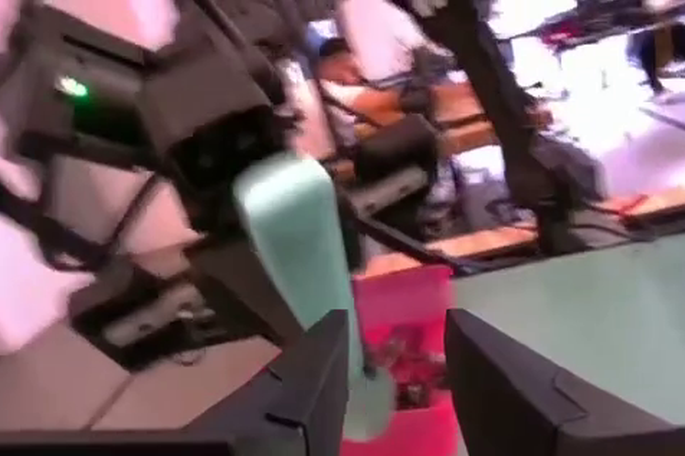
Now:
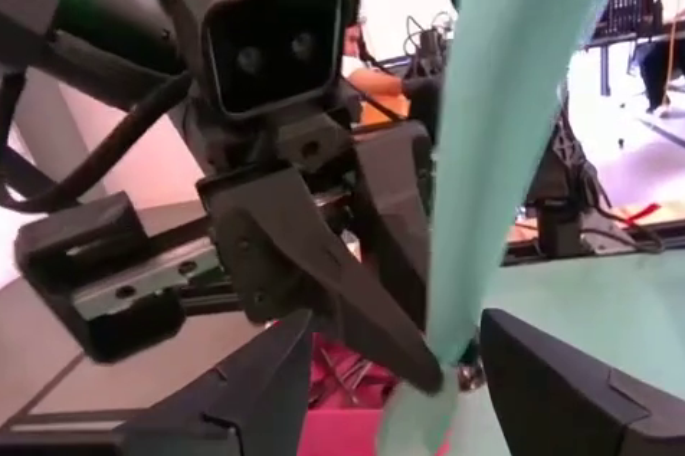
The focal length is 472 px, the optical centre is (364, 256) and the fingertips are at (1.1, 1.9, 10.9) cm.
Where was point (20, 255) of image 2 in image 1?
[73, 314]
